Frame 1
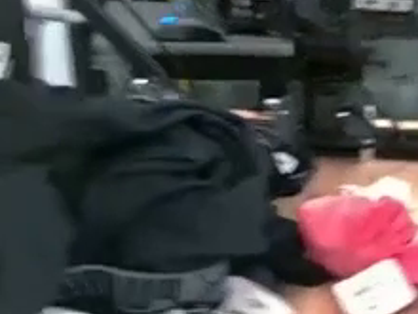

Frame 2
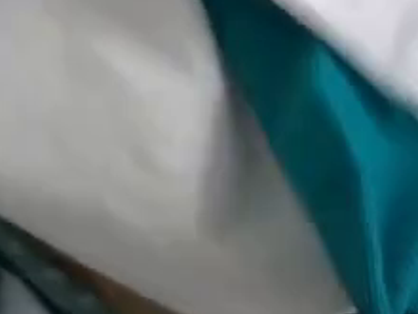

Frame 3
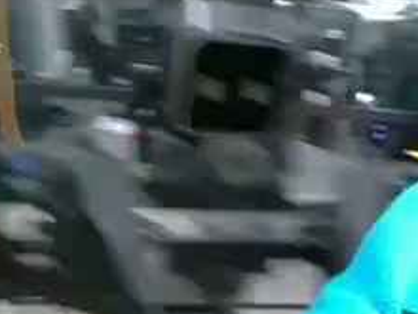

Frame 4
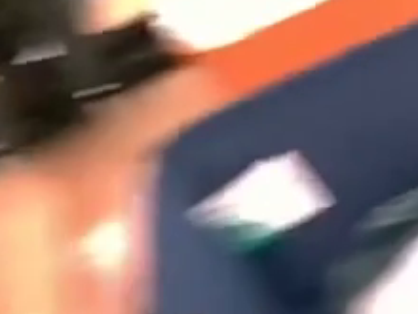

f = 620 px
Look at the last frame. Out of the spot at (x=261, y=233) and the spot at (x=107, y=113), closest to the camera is the spot at (x=261, y=233).
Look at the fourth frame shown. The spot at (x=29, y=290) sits 0.457m from the camera.
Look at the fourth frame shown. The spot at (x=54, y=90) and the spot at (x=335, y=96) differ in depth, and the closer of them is the spot at (x=335, y=96).
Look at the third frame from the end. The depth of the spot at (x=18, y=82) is 0.152m.
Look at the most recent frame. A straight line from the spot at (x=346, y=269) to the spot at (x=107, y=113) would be 0.316m long.
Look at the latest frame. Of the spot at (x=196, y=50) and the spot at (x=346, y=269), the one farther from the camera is the spot at (x=196, y=50).
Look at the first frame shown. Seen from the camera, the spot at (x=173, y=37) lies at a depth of 1.132m.
